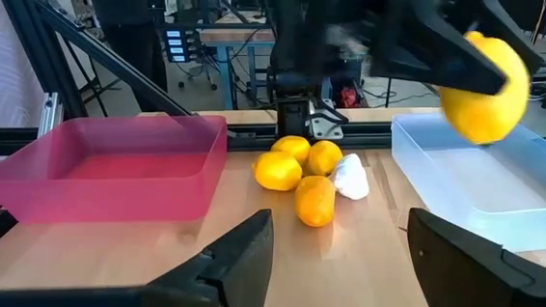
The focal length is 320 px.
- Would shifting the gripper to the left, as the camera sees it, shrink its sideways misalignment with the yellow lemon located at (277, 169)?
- yes
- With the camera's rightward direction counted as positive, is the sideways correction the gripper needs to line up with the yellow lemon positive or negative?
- negative
